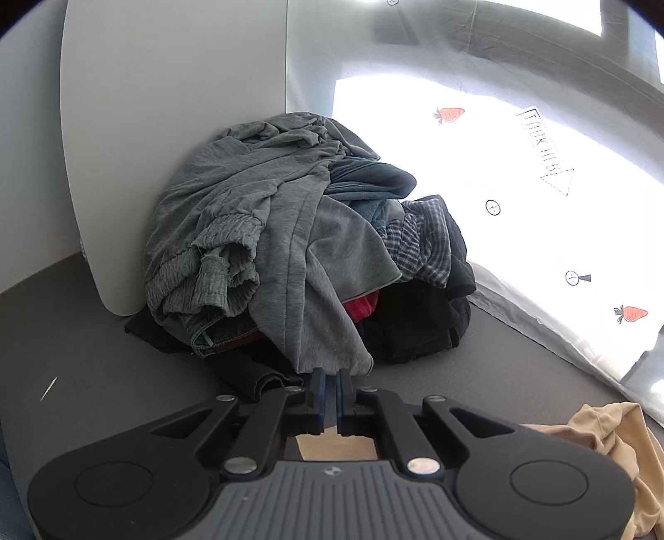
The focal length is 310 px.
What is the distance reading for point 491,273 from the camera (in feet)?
1.764

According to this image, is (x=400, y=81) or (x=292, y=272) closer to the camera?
(x=292, y=272)

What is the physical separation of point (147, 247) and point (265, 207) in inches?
7.31

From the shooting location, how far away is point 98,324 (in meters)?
0.394

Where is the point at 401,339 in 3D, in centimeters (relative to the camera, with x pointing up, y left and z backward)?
(-4.7, -9.0, -39.3)

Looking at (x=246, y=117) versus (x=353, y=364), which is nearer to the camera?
(x=353, y=364)

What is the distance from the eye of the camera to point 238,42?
339mm

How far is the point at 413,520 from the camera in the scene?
0.146 ft

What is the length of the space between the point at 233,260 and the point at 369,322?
7.67 inches

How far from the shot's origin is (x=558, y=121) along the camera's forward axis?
0.313 metres

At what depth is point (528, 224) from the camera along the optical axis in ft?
1.438

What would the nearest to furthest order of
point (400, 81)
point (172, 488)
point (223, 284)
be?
point (172, 488) → point (223, 284) → point (400, 81)

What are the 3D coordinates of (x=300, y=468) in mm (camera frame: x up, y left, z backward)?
(-36, 7, -60)

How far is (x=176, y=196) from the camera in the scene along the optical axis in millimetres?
356

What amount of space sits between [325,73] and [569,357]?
698 mm

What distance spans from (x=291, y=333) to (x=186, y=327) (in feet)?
0.392

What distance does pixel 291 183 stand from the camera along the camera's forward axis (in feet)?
1.144
